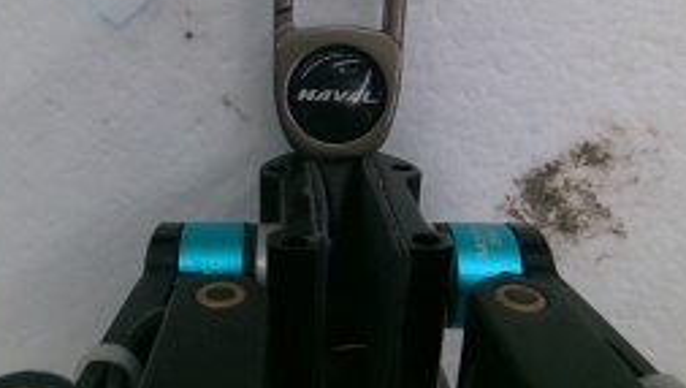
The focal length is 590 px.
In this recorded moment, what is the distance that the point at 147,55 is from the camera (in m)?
0.104

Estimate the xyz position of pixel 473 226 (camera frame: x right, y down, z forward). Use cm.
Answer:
(1.8, 0.4, 8.4)

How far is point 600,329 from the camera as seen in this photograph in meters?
0.072

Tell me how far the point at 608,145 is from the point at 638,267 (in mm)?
25

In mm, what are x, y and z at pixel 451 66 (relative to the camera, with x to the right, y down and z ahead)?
(19, -23, 109)

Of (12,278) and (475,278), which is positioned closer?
(475,278)

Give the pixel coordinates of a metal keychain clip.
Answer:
(343, 23)

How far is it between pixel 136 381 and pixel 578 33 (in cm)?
9.4

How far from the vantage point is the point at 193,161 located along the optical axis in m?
0.108

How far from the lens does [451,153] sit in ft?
0.369

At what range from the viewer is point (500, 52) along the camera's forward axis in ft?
0.359

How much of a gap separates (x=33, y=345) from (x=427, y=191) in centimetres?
8.4

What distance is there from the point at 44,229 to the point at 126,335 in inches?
1.98

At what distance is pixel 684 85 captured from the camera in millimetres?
114

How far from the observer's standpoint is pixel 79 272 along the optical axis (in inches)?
4.37

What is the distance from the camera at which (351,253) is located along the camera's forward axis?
8.7 centimetres

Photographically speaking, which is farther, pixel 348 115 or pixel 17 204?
pixel 17 204
